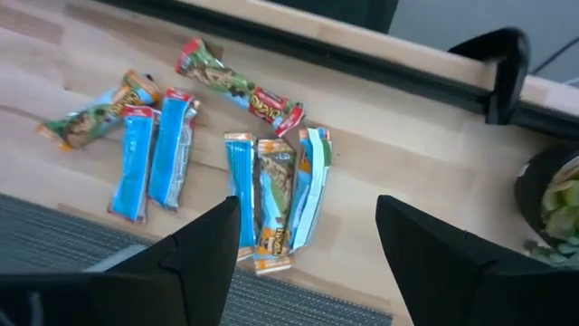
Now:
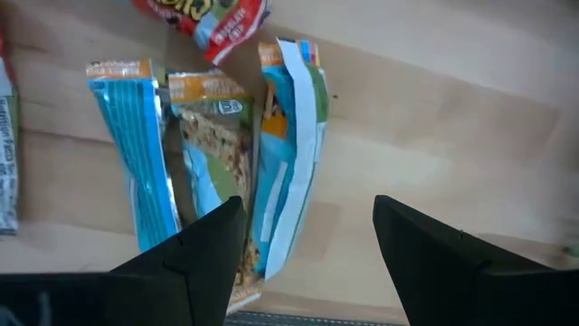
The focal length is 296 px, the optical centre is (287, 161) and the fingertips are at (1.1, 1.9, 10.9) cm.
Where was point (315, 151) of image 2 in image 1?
[322, 180]
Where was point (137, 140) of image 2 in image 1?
[241, 168]
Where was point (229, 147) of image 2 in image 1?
[282, 175]
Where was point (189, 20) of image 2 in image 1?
[270, 118]
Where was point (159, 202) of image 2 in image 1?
[246, 202]
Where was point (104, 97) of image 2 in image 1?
[230, 147]
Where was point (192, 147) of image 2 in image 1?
[264, 173]
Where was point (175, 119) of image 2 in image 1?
[258, 160]
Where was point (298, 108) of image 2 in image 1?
[314, 158]
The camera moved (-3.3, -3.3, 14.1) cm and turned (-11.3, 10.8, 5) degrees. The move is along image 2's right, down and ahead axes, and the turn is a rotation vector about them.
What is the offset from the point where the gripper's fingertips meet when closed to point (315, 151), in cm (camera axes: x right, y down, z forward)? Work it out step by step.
Match in image 1: (322, 180)
Lens distortion: small
Without the rotation = (322, 180) rotated by (11.3, -10.8, -5) degrees = (265, 121)
Parallax in x = 265 - 315 = -50 px
Pixels from centre = 265 - 287 = -22 px
Depth = (focal length * move right - pixels from centre * move ahead) / parallax = (296 * (-3.3) - (-22) * 14.1) / (-50) = (-976.8 - (-310.2)) / (-50) = -666.6 / (-50) = 13.3 cm
Right of the camera = (x - centre x) * depth / focal length = (315 - 287) * 13.3 / 296 = 1.3 cm
Down from the camera = (y - centre y) * depth / focal length = (151 - 161) * 13.3 / 296 = -0.4 cm
Offset = (right, down, depth) - fingertips = (1.3, -0.4, 13.3) - (1.1, 1.9, 10.9) = (0.2, -2.3, 2.4) cm
Is that point where the fingertips would close? no
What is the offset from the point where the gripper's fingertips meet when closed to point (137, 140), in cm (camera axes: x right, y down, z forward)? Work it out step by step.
Match in image 1: (241, 168)
Lens distortion: small
Without the rotation = (241, 168) rotated by (11.3, -10.8, -5) degrees = (178, 115)
Parallax in x = 178 - 137 = 41 px
Pixels from centre = 178 - 287 = -109 px
Depth = (focal length * move right - pixels from centre * move ahead) / parallax = (296 * (-3.3) - (-109) * 14.1) / 41 = (-976.8 - (-1536.9)) / 41 = 560.1 / 41 = 13.7 cm
Right of the camera = (x - centre x) * depth / focal length = (137 - 287) * 13.7 / 296 = -6.9 cm
Down from the camera = (y - centre y) * depth / focal length = (140 - 161) * 13.7 / 296 = -1.0 cm
Offset = (right, down, depth) - fingertips = (-6.9, -1.0, 13.7) - (1.1, 1.9, 10.9) = (-8.0, -2.9, 2.8) cm
Is that point where the fingertips would close? no
